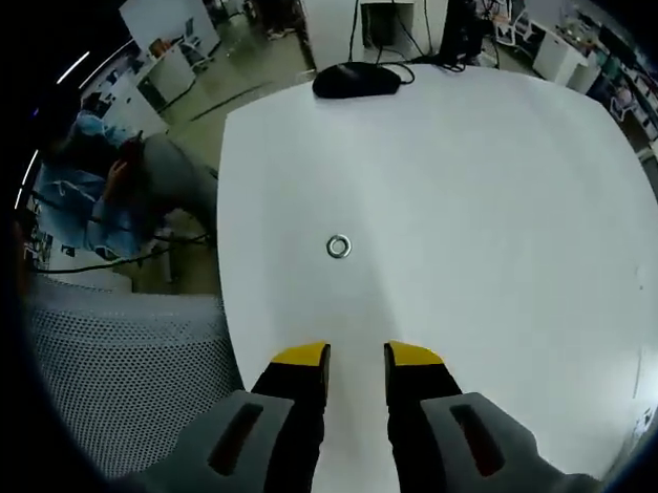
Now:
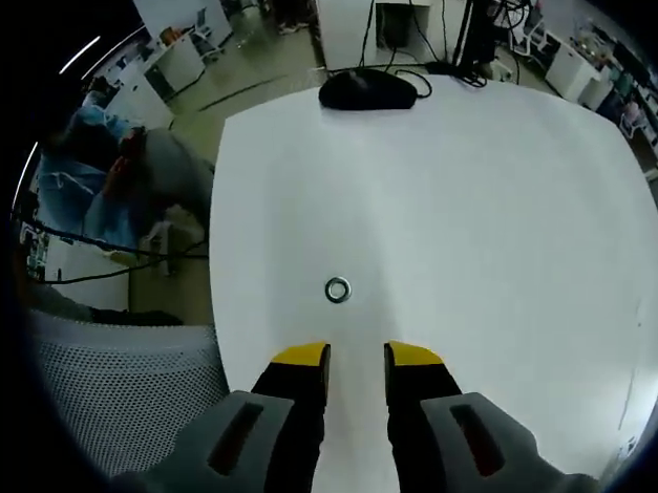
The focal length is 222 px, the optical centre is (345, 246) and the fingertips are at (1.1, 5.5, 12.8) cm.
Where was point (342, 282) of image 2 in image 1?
[342, 239]
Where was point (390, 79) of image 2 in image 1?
[376, 69]
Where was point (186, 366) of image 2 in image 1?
[191, 339]
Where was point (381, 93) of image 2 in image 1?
[368, 81]
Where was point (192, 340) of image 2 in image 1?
[199, 311]
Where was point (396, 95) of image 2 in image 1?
[382, 83]
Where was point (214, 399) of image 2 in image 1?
[220, 376]
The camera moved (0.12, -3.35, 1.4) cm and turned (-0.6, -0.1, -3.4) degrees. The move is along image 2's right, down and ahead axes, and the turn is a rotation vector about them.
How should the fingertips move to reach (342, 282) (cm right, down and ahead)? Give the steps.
Match in image 1: (342, 239)
Lens distortion: small
With the camera's turn undone = (342, 239) rotated by (0.6, 0.1, 3.4) degrees = (343, 237)
Disparity in y = 237 - 282 = -45 px
Pixels from centre = 237 - 246 = -9 px
Depth = (focal length · move down - pixels from centre · move ahead) / disparity = (222 · (-3.35) - (-9) · 1.4) / (-45) = (-743.7 - (-12.6)) / (-45) = -731.1 / (-45) = 16.2 cm
Right of the camera = (x - centre x) · depth / focal length = (342 - 345) · 16.2 / 222 = -0.2 cm
Down from the camera = (y - centre y) · depth / focal length = (282 - 246) · 16.2 / 222 = 2.6 cm
From the fingertips = (right, down, depth) - fingertips = (-0.2, 2.6, 16.2) - (1.1, 5.5, 12.8) = (-1.3, -2.9, 3.4) cm
If I closed now, would that point be between the fingertips? no
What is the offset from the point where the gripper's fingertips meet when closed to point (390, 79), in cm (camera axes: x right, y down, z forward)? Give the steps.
Match in image 1: (376, 69)
Lens distortion: too large to triangulate
Estimated depth ≈ 20.1 cm
Right of the camera ≈ 5.2 cm
Down from the camera ≈ -19.6 cm
From the fingertips = (right, down, depth) - fingertips = (5.2, -19.6, 20.1) - (1.1, 5.5, 12.8) = (4.1, -25.1, 7.3) cm
If I closed now, would that point be between the fingertips? no
